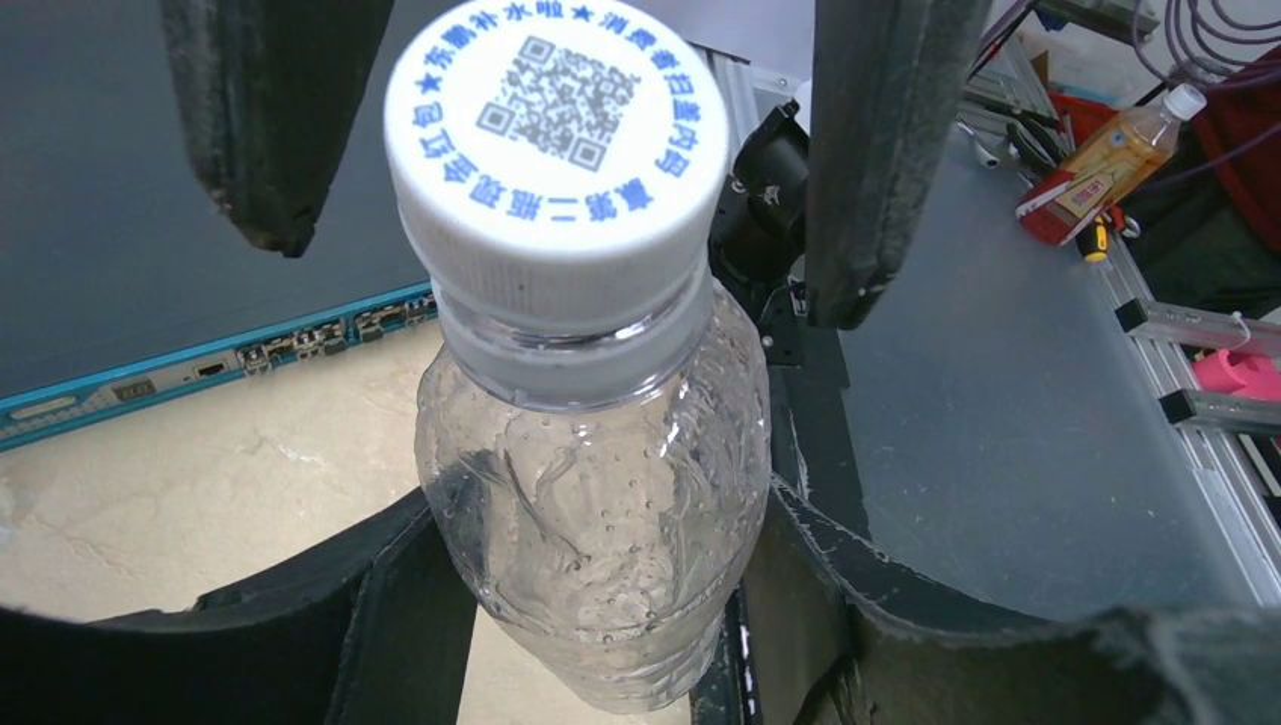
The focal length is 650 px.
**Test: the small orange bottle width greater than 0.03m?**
yes

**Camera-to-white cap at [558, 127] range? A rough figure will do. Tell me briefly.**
It's roughly 0.05m from the lens.

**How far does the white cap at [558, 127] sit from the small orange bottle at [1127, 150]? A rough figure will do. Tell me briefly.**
Approximately 0.81m.

